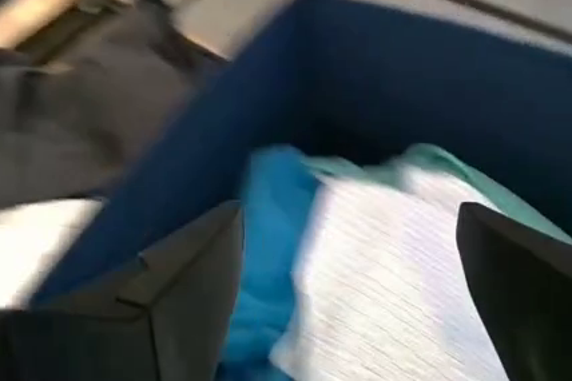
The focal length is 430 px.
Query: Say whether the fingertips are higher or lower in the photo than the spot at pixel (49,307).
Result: higher
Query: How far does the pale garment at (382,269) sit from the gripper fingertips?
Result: 14.9 centimetres
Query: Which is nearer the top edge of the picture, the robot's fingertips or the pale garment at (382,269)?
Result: the robot's fingertips
